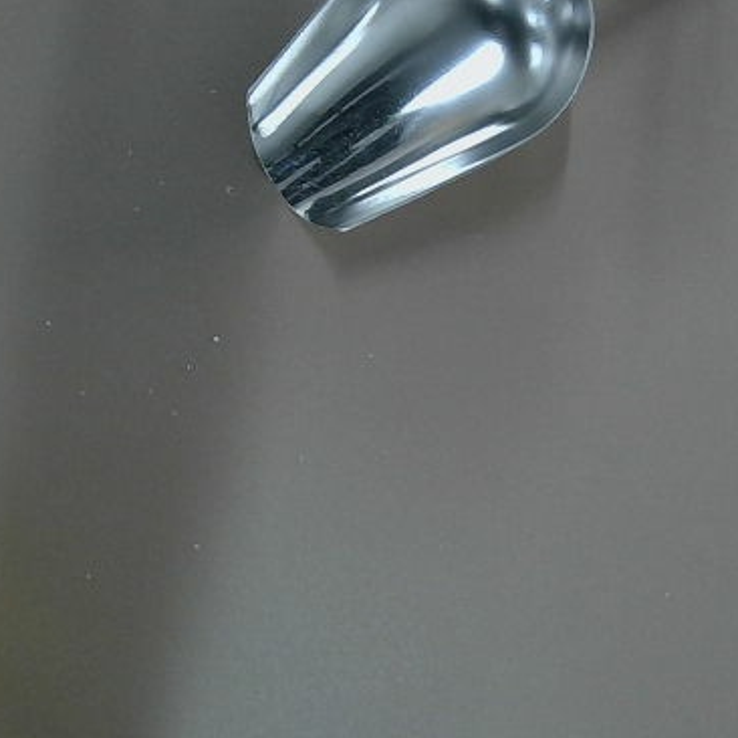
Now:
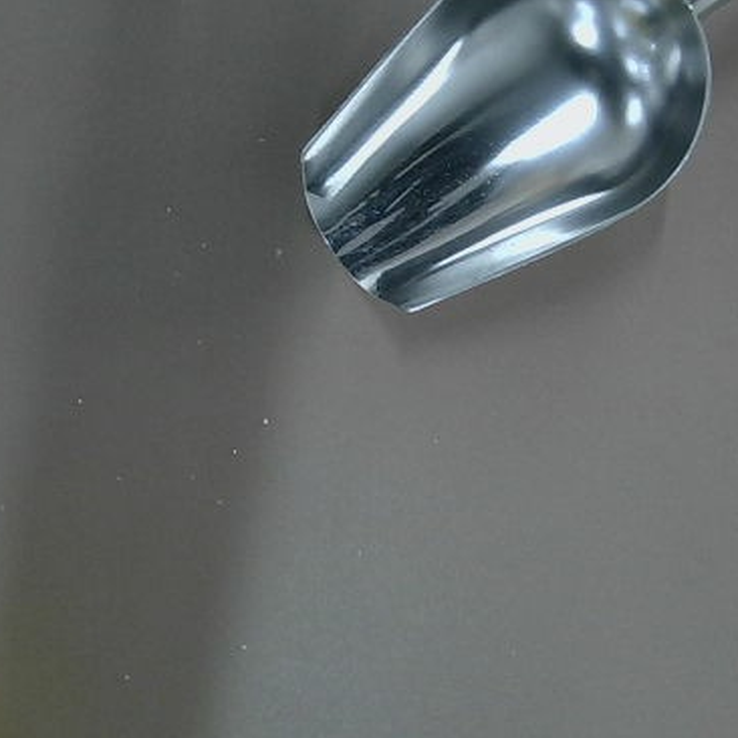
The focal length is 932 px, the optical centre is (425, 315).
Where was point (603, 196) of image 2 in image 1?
[510, 128]
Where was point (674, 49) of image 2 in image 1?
[566, 3]
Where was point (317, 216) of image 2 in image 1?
[261, 155]
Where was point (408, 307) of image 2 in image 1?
[339, 228]
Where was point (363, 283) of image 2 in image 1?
[300, 210]
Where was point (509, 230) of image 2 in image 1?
[428, 159]
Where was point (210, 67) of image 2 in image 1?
[168, 28]
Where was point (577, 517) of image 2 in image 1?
[496, 421]
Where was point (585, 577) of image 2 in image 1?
[505, 476]
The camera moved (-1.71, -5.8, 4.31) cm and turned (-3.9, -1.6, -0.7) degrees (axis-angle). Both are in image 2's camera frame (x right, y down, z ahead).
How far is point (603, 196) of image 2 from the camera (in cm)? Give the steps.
In image 1: (510, 128)
Lens distortion: small
With the camera's turn undone = (510, 128) rotated by (3.9, 1.6, 0.7) degrees = (541, 62)
Shift in y = 62 - 196 = -134 px
Pixels from centre = 62 - 315 = -253 px
Depth = (focal length × move down - pixels from centre × move ahead) / shift = (932 × (-5.8) - (-253) × 4.31) / (-134) = (-5405.6 - (-1090.43)) / (-134) = -4315.17 / (-134) = 32.2 cm
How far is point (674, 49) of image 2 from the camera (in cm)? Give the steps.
In image 1: (566, 3)
Lens distortion: small
With the camera's turn undone = (566, 3) rotated by (3.9, 1.6, 0.7) degrees = (601, -69)
Shift in y = -69 - 49 = -118 px
Pixels from centre = -69 - 315 = -384 px
Depth = (focal length × move down - pixels from centre × move ahead) / shift = (932 × (-5.8) - (-384) × 4.31) / (-118) = (-5405.6 - (-1655.04)) / (-118) = -3750.56 / (-118) = 31.8 cm
